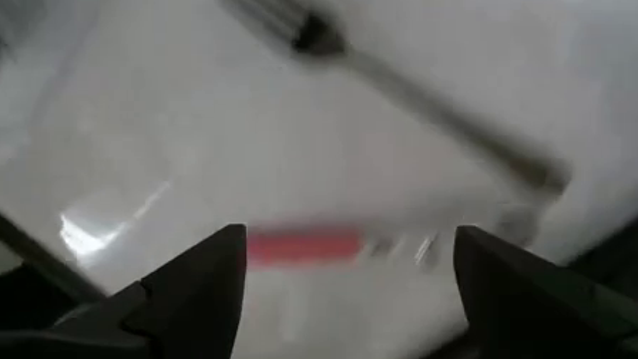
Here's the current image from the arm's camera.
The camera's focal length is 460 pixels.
Determine if the red fork near <302, 247> is positioned left of the end effector. Write 1 for yes and 0 for no.
1
How far forward along the gripper's axis does the red fork near <302, 247> sit relative to the gripper's fingertips? A rough figure will do.
Roughly 5 in.
In image space from the wrist cam, does the gripper go up or down toward the red fork near <302, 247>?
Down.
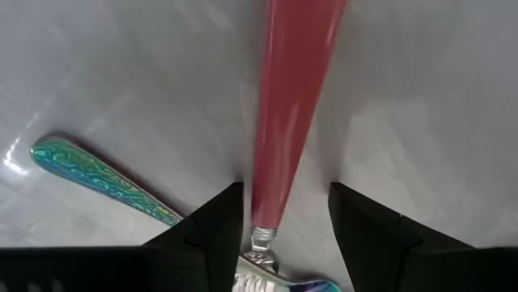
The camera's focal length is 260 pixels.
In image space from the wrist cam, does the gripper go up or down toward the red fork near <287, 106>?
Up.
